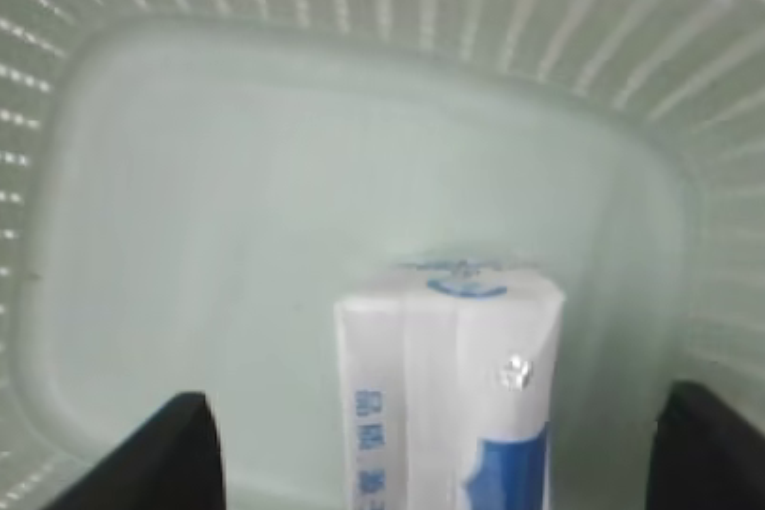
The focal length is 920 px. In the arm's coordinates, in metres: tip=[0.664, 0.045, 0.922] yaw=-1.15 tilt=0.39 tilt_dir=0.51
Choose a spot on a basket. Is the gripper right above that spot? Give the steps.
Basket: pixel (183, 207)
Where the gripper would land: (444, 420)
Offset right in the picture ≈ -0.071 m
Offset up in the picture ≈ 0.037 m
Picture right, in the arm's axes = (cos(yaw), sin(yaw)) = (cos(-1.15), sin(-1.15)) = (0.408, -0.913)
Picture up, in the arm's axes = (-sin(yaw), cos(yaw)) = (0.913, 0.408)
Move = offset right × picture right + offset up × picture up = -0.071 × (0.408, -0.913) + 0.037 × (0.913, 0.408) = (0.005, 0.080) m
Goal = tip + move = (0.664, 0.045) + (0.005, 0.080) = (0.669, 0.125) m
Distance to move = √(0.005² + 0.080²) = 0.080 m
Lined up (within 0.02 m)? 0.080 ≥ 0.02, so no
